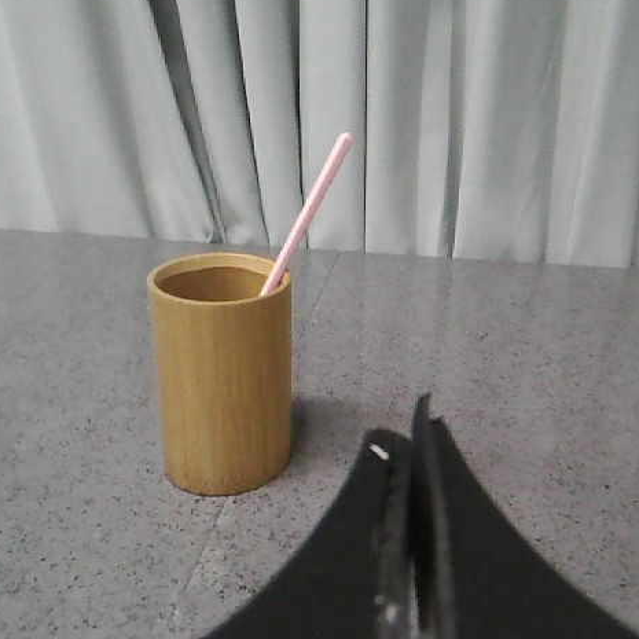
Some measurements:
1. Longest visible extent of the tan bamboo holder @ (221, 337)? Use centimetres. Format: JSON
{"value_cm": 14.9}
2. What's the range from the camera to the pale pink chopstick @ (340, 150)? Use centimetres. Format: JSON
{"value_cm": 40.1}
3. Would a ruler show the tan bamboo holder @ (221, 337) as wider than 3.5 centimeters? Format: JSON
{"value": true}
